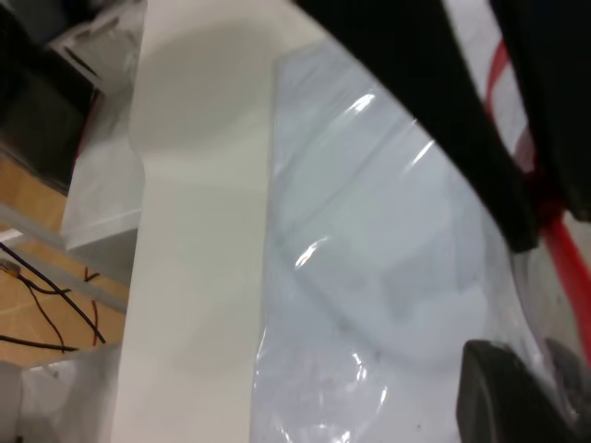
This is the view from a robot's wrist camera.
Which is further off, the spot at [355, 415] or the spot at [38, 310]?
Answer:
spot at [38, 310]
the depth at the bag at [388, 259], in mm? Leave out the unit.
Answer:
282
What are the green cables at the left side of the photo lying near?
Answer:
The cables are black and red, not green; they're near the floor.
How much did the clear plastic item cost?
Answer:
Can't tell from the photo.
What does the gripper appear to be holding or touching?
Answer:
It appears to be gripping the red strip along the edge of a clear plastic item.
